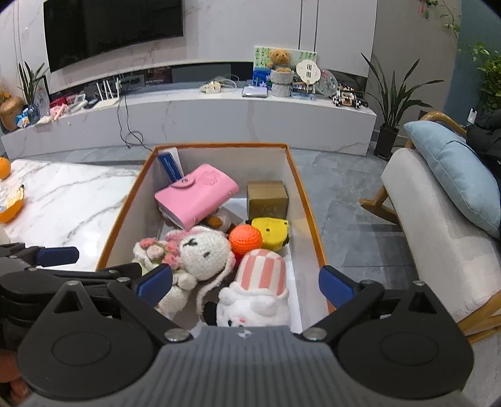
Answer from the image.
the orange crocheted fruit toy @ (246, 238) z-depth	10.5 inches.
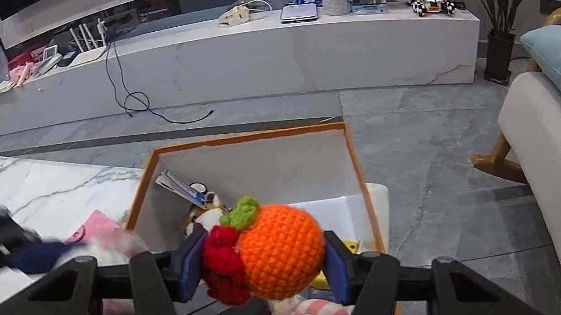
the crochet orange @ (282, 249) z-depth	4.1 inches.
